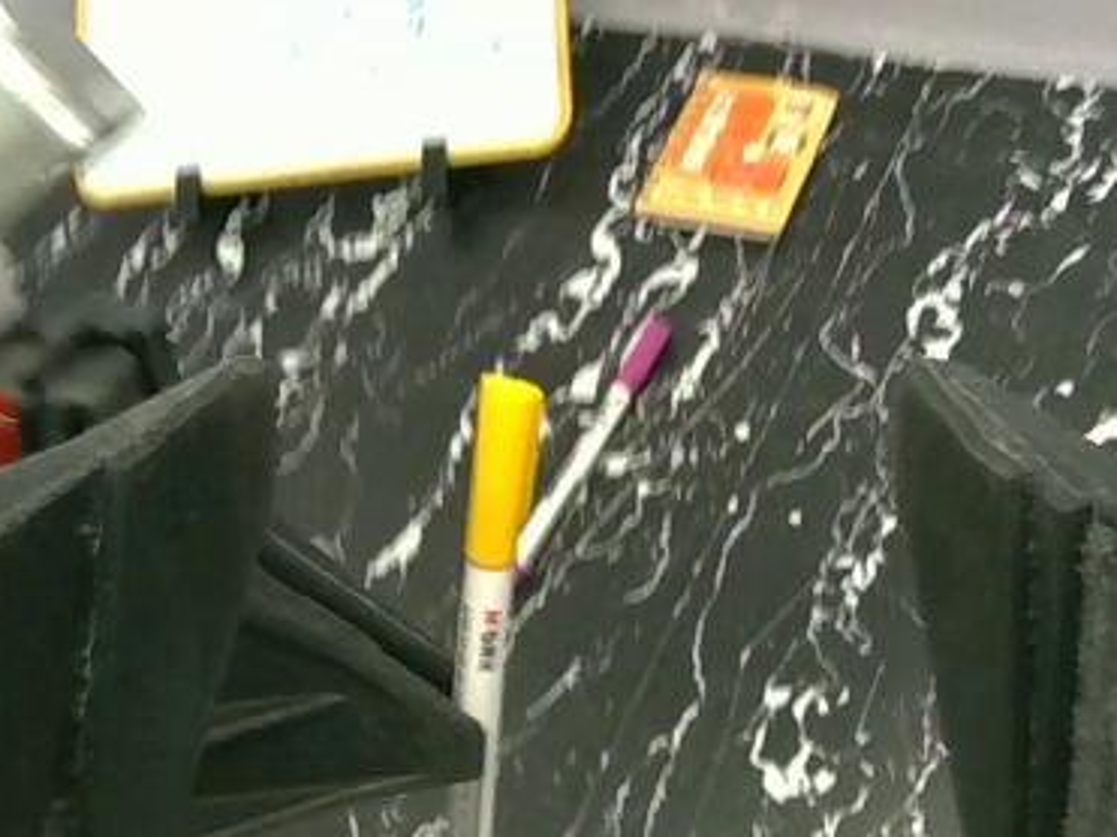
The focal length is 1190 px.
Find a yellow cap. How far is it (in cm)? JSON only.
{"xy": [510, 401], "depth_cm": 23.7}
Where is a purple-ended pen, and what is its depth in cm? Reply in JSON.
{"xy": [651, 341], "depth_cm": 54.5}
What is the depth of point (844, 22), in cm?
68.2
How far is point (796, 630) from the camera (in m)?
0.445
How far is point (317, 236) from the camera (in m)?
0.659
